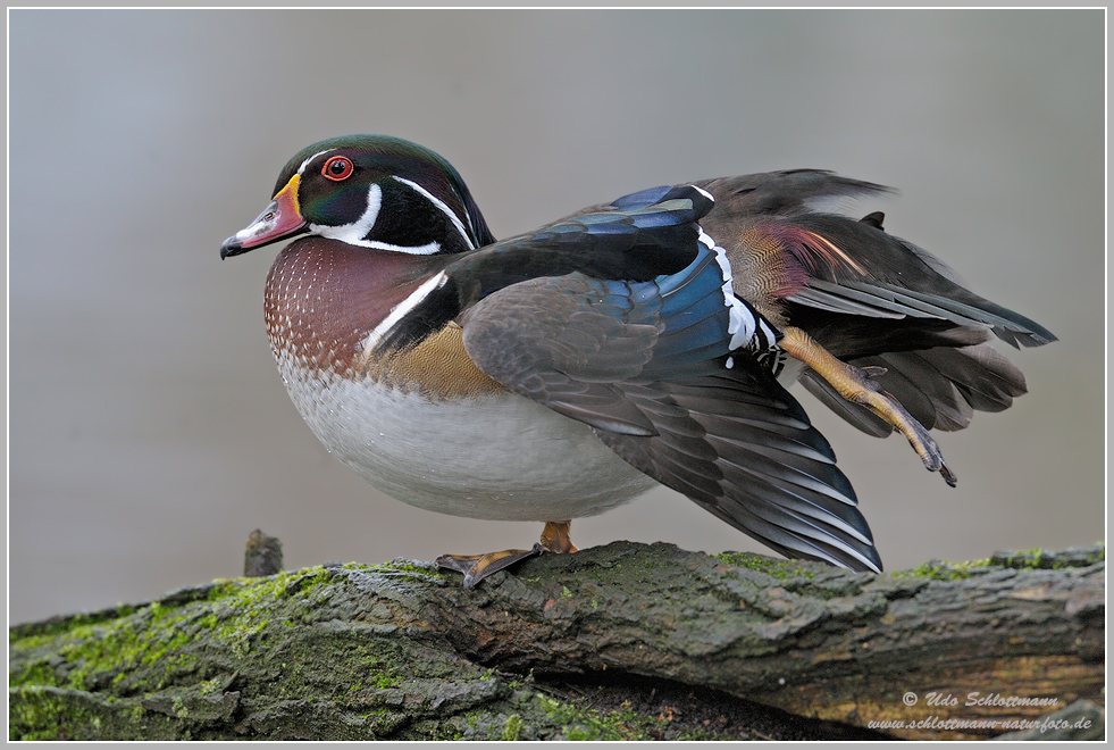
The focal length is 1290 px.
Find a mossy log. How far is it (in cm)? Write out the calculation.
Pixel: (574, 653)
Edges: (9, 669), (1098, 638)
Apparent span = sqrt((1098 - 9)^2 + (669 - 638)^2) = 1089 px
Real span ≈ 49.4 cm
Depth = focal length * real span / apparent span = 1290 * 49.4 / 1089 = 58.5 cm
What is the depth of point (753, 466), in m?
0.522
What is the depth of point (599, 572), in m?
0.593
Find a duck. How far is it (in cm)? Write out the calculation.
Pixel: (618, 346)
Edges: (266, 311), (1021, 385)
Apparent span = sqrt((1021 - 266)^2 + (385 - 311)^2) = 759 px
Real span ≈ 33.8 cm
Depth = focal length * real span / apparent span = 1290 * 33.8 / 759 = 57.4 cm
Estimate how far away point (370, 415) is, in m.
0.567
